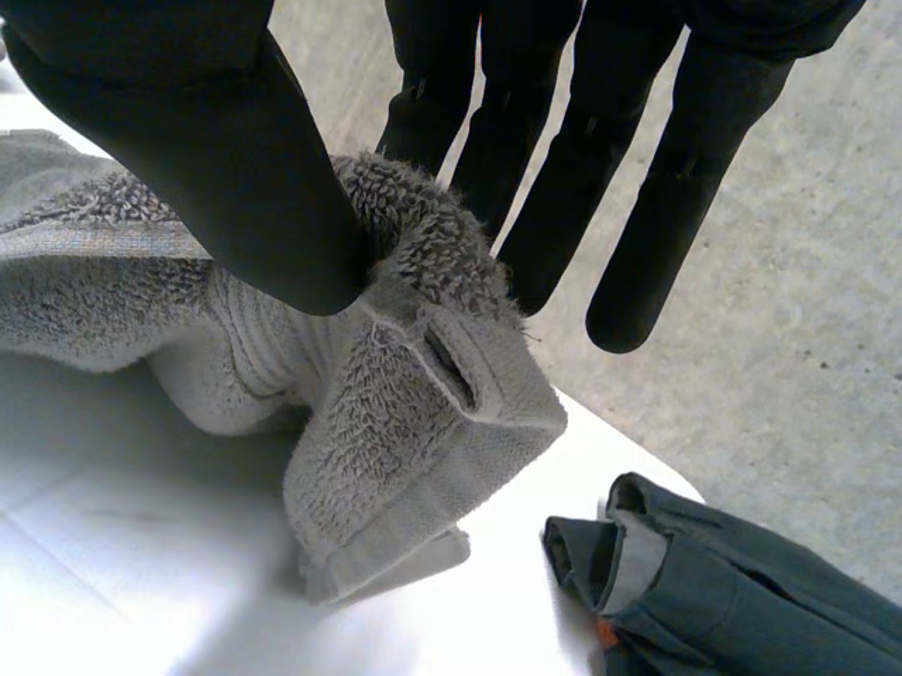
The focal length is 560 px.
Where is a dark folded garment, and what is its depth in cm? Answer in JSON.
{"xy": [703, 593], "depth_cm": 31.5}
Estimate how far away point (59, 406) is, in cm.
29.9
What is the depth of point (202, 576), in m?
0.272
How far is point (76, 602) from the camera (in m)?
0.237
